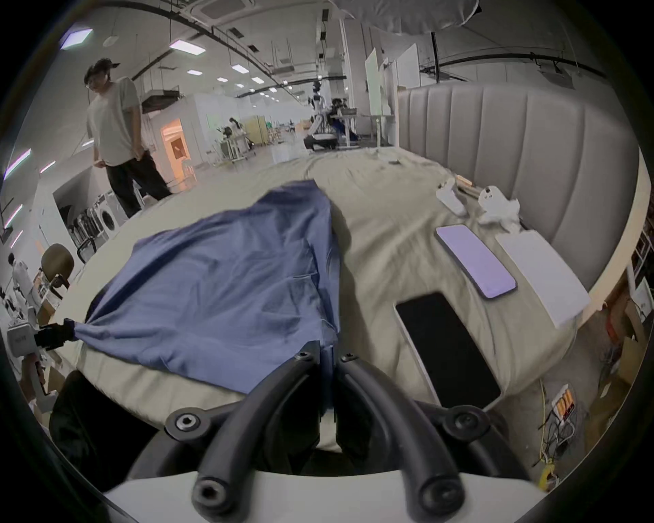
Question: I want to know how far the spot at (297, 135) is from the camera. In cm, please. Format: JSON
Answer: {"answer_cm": 585.5}

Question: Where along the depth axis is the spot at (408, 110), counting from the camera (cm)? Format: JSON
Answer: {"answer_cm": 70.2}

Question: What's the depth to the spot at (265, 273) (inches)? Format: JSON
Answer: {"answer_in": 10.7}

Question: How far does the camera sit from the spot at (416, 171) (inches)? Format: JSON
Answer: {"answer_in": 22.5}

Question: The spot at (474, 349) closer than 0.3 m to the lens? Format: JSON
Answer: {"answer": true}

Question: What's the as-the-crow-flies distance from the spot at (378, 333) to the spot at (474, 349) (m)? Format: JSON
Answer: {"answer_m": 0.110}

